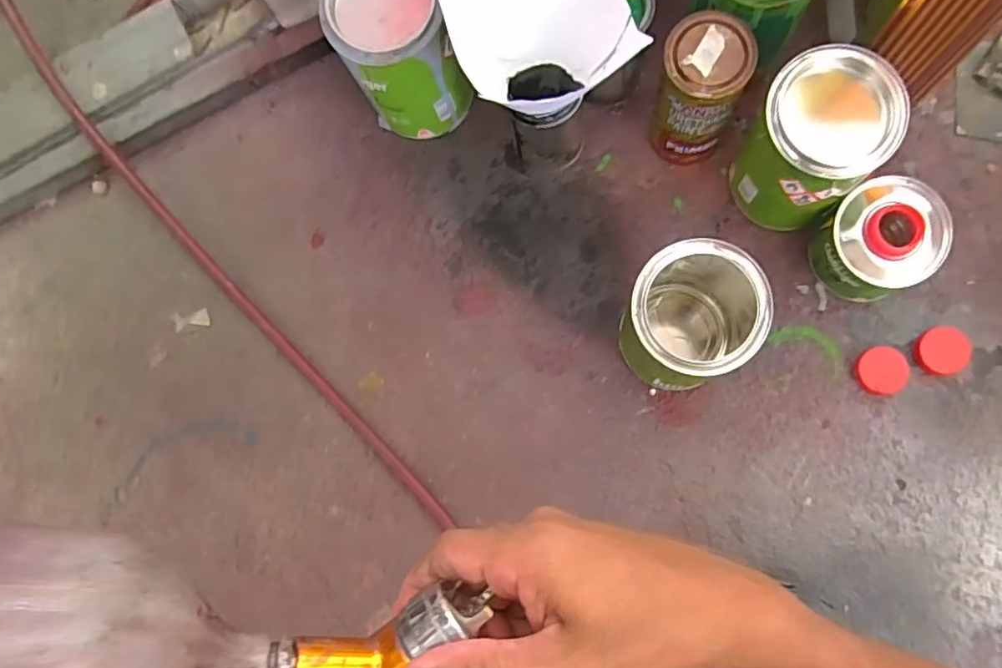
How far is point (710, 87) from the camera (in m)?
0.51
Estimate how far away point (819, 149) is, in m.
0.48
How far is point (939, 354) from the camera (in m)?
0.56
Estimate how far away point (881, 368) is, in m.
0.56
